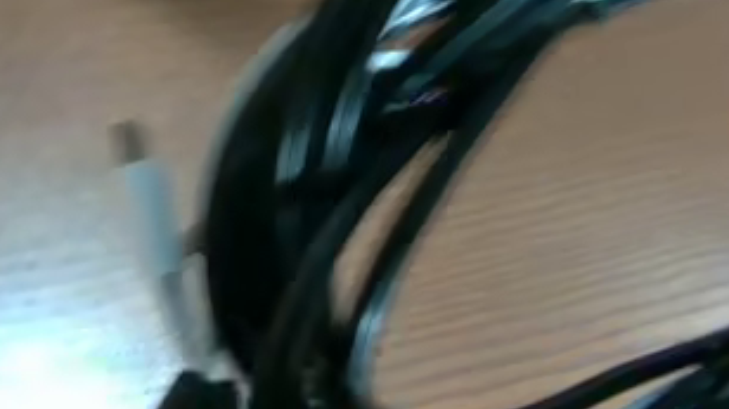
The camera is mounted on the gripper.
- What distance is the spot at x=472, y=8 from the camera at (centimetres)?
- It's about 9 cm away.
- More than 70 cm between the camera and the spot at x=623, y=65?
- No
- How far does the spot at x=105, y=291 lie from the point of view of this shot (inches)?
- 8 in from the camera.
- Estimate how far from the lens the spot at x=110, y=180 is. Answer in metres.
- About 0.21 m from the camera.
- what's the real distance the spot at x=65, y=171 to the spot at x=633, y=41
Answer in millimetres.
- About 210 mm.
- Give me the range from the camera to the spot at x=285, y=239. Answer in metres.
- Somewhere near 0.09 m.
